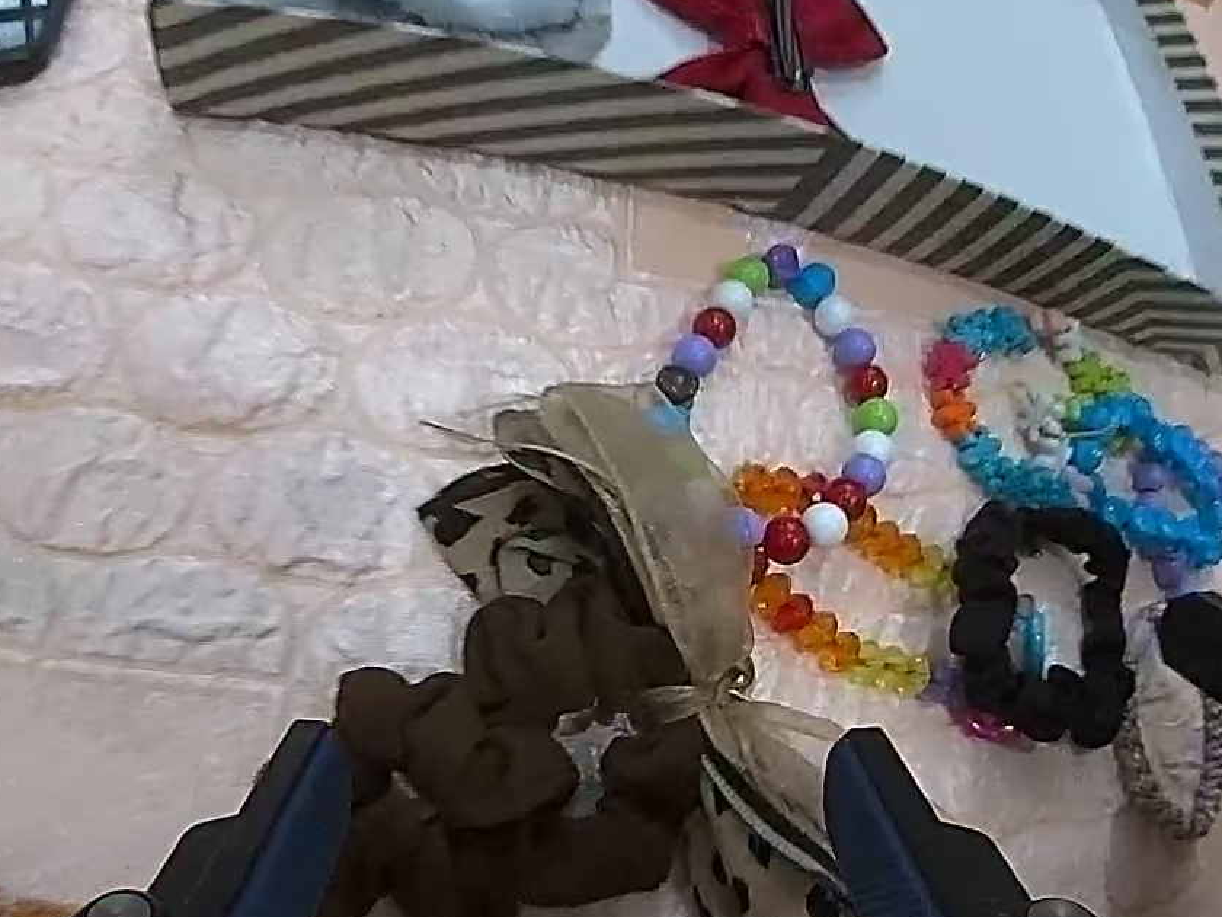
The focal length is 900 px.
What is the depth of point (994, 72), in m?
0.249
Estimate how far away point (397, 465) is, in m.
0.166
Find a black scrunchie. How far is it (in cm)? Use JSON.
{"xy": [1059, 703], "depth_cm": 17.1}
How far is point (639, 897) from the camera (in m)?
0.155
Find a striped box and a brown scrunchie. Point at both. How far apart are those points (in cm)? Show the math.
Striped box: pixel (227, 58), depth ≈ 15.5 cm
Brown scrunchie: pixel (461, 769), depth ≈ 13.3 cm
Gap across the image ≈ 14.3 cm
Depth gap = 15.5 − 13.3 = 2.2 cm
Straight-line distance = √(gap across the image² + depth gap²) = √(14.3² + 2.2²) = 14.5 cm
